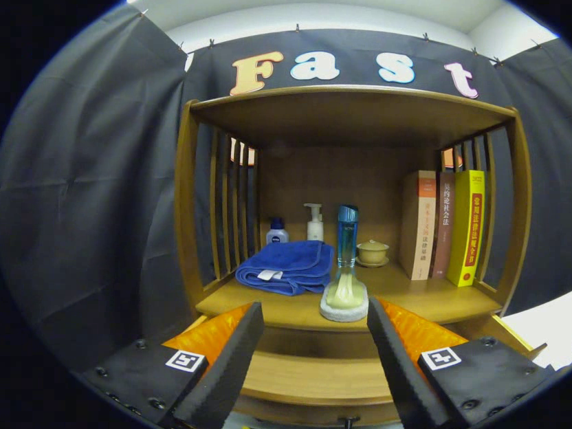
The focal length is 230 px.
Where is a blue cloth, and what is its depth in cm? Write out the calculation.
Location: (299, 258)
Edges: (237, 268), (331, 268)
Apparent size = 331 - 237 = 94 px
Actual size ≈ 20.5 cm
Depth = focal length × actual size / apparent size = 230 × 20.5 / 94 = 50.2 cm
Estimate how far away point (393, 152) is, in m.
0.651
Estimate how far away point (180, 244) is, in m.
0.328
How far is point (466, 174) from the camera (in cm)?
40.4
